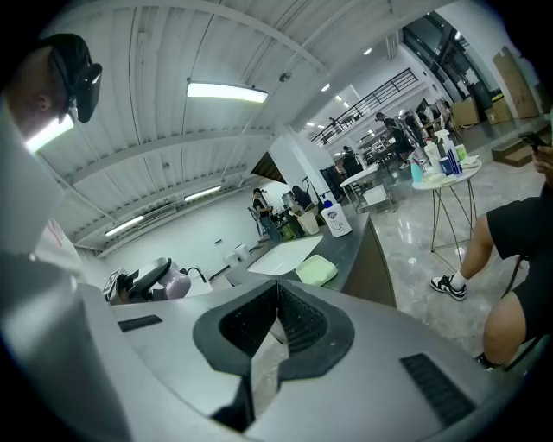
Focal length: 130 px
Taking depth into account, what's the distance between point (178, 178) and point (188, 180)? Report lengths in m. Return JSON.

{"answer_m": 0.43}

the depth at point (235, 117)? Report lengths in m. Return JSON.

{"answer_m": 2.09}

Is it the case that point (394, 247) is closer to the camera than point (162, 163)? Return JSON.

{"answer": true}

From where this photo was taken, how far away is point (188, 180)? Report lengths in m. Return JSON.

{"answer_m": 3.15}

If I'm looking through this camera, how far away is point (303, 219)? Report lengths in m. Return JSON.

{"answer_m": 0.67}

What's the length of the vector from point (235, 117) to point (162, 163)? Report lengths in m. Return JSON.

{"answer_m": 1.70}

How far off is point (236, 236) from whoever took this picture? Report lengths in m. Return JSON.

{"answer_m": 4.88}

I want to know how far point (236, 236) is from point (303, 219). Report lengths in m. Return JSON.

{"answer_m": 4.64}

